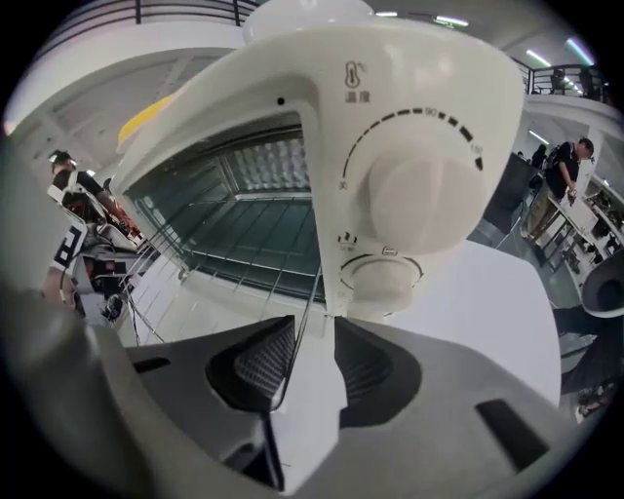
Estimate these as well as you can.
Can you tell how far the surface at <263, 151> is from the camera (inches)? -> roughly 11.1 inches
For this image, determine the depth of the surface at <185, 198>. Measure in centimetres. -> roughly 24.4 centimetres
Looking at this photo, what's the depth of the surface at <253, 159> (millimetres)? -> roughly 301 millimetres
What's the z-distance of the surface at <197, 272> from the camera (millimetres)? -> roughly 269 millimetres
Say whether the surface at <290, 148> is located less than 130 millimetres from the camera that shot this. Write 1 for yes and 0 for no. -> 0
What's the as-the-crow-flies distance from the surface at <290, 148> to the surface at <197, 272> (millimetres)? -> roughly 331 millimetres
